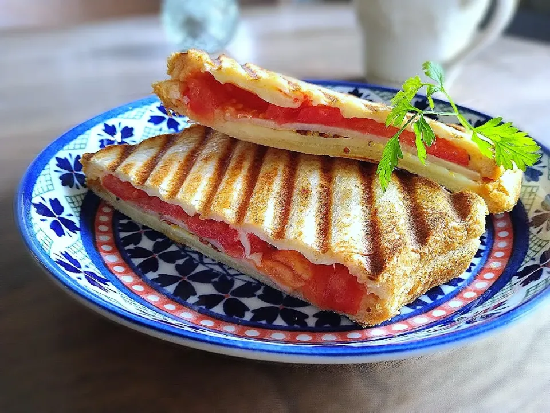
**I'd like the distance from the camera to the chervil leaf located at (507,144).**
27.4 cm

**Would you say the parsley sprig located at (482,135) lies more than 50 cm from where the camera is? True or false?**
false

**How much distance separates the camera from the sandwich half located at (296,217)?**
27.1 cm

**Would you say the spot at (155,289) sits under 50 cm away from the camera? True or false?**
true

**Where along the depth axis is the spot at (431,213), counting from the camera?**
27.2 cm

**I'd like the distance from the camera to the spot at (291,310).**
26.1 cm

**how far away is the parsley sprig located at (482,135) from the sandwich half located at (296,217)**
7.4 cm

**Estimate the true distance between the spot at (431,213) and the chervil leaf located at (507,144).**
3.7 cm

